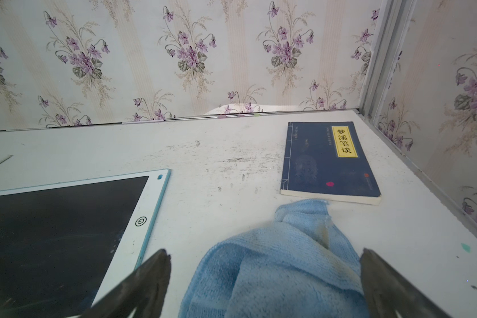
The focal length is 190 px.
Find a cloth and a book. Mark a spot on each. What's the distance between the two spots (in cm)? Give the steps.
Cloth: pixel (281, 265), depth ≈ 15.2 cm
Book: pixel (329, 158), depth ≈ 31.0 cm
Gap in the image plane ≈ 12.0 cm
Depth gap = 31.0 − 15.2 = 15.8 cm
Distance = √(gap in the image plane² + depth gap²) = √(12.0² + 15.8²) = 19.8 cm
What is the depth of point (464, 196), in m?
0.291
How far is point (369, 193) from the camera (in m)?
0.250
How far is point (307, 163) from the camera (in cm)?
30.3
